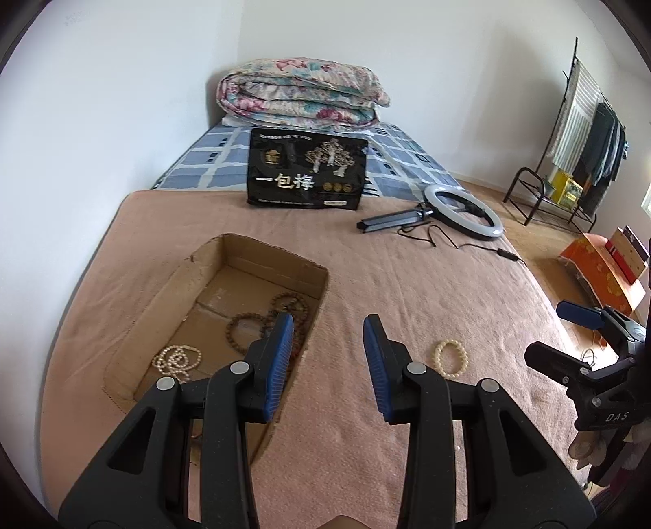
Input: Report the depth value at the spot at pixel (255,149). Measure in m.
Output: About 0.424 metres from the camera.
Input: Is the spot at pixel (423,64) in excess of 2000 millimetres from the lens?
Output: No
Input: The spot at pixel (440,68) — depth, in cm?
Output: Roughly 117.4 centimetres from the viewpoint.
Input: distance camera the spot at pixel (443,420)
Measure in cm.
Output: Estimated at 5.3 centimetres.
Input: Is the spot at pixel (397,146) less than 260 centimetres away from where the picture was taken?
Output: Yes
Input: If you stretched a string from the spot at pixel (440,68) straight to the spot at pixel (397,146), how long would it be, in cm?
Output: 85.9 centimetres
